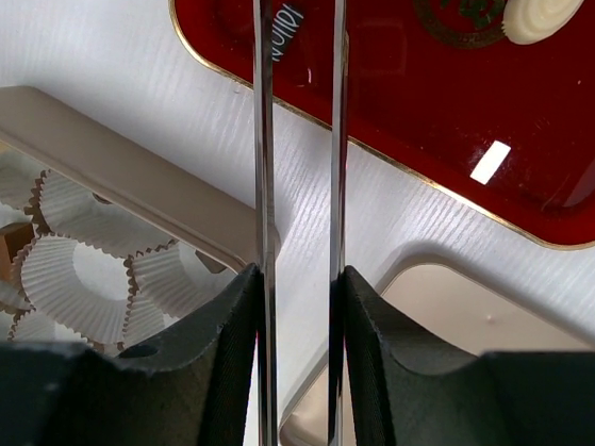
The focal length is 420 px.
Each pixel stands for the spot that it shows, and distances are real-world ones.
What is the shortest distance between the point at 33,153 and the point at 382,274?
18.7 centimetres

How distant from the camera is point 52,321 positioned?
0.870 feet

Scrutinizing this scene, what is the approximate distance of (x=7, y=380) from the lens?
1.31 inches

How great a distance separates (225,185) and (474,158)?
135mm

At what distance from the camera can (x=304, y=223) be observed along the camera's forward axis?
0.240 meters

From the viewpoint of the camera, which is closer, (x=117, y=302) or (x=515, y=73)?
(x=515, y=73)

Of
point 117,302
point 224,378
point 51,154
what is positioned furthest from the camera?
point 117,302

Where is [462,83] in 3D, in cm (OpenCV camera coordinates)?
(7.9, -6.7, 19.7)

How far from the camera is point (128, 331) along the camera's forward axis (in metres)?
0.254

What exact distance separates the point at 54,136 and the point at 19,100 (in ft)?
0.114

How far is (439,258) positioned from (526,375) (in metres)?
0.211

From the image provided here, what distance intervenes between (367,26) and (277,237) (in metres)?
0.122

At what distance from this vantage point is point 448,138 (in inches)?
8.19

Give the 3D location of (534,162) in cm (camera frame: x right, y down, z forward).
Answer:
(12.0, -3.1, 20.6)

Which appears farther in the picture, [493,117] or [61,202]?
[61,202]

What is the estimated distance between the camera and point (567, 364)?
33 mm

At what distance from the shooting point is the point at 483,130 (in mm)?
204

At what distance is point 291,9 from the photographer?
0.621ft

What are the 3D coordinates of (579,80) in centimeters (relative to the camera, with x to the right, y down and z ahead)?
(13.1, -6.6, 18.8)

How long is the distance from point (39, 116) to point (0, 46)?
5.5cm

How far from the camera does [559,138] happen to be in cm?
19.9

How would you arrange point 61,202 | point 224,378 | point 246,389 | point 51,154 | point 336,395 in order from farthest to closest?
point 61,202 > point 51,154 > point 336,395 > point 246,389 > point 224,378

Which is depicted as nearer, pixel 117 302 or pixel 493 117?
pixel 493 117
